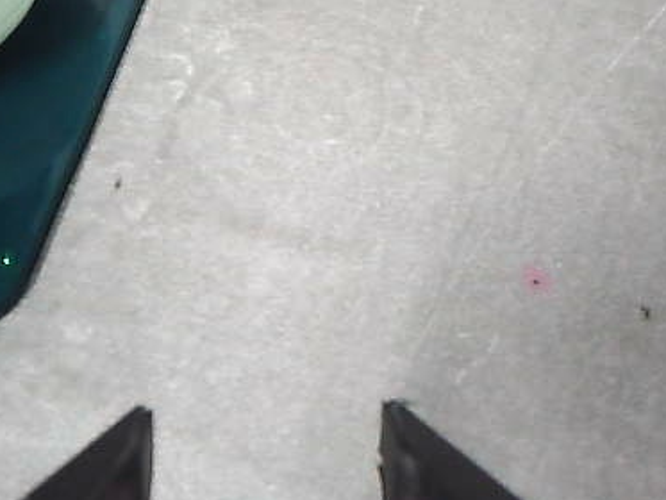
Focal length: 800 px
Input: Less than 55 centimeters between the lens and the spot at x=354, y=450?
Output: yes
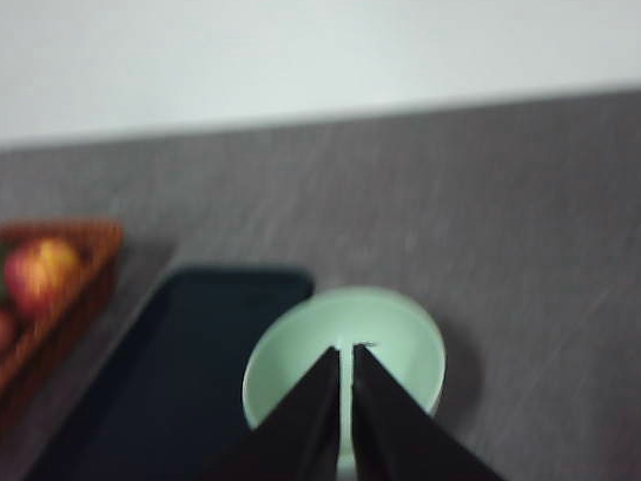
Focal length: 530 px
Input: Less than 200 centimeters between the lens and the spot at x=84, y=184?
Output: yes
